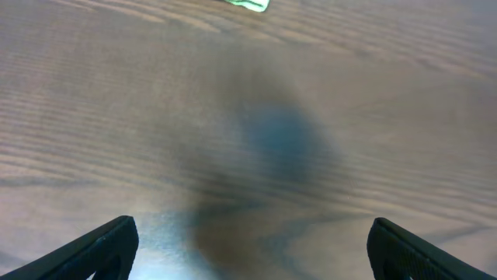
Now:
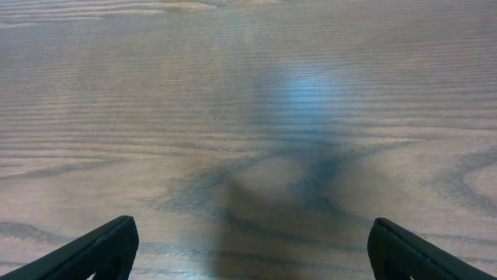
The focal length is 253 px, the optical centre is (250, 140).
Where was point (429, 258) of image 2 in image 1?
on the gripper
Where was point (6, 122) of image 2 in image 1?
out of view
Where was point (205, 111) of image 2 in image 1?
[191, 146]
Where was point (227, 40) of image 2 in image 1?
[225, 73]
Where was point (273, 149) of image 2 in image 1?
[251, 200]
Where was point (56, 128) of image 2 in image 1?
[24, 132]
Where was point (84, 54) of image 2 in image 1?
[68, 50]
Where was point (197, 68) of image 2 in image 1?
[190, 97]
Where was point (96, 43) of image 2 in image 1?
[84, 40]
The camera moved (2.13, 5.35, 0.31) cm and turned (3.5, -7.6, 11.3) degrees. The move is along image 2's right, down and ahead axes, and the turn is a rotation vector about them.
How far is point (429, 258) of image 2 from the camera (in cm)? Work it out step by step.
Same point in image 1: it moves with the camera, so can't triangulate
Depth by eye ≈ 6.4 cm
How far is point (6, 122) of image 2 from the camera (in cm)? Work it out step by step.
Same point in image 1: out of view, so can't triangulate
Depth by eye ≈ 24.4 cm
